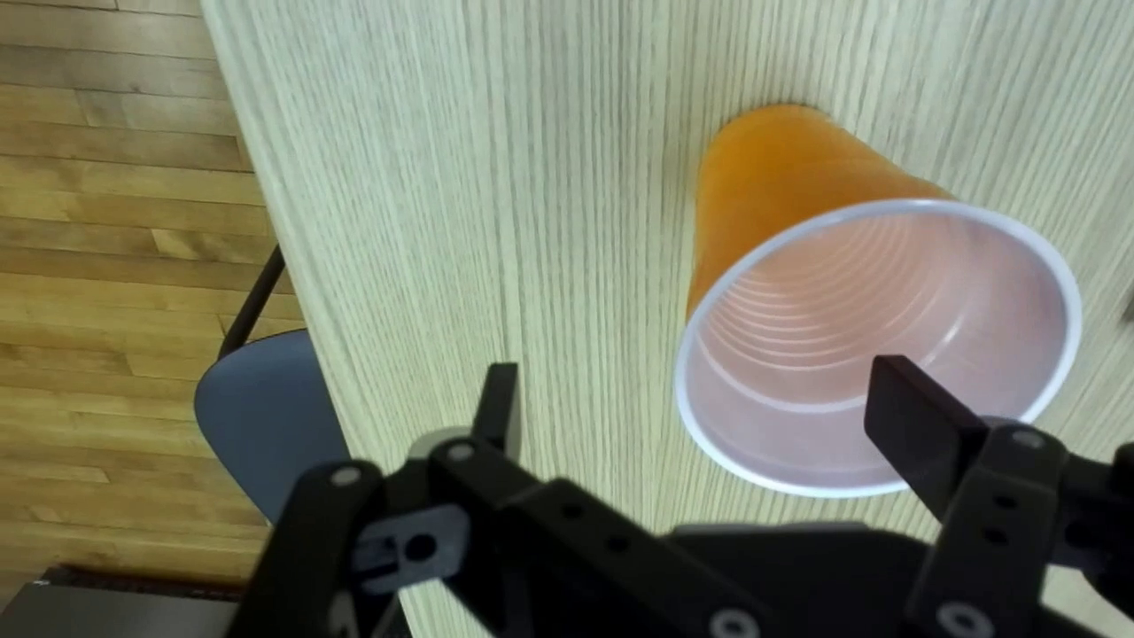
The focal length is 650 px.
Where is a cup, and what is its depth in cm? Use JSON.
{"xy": [856, 268], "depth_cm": 21.7}
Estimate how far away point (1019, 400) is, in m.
0.161
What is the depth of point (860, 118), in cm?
23.8
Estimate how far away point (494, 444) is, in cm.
12.6
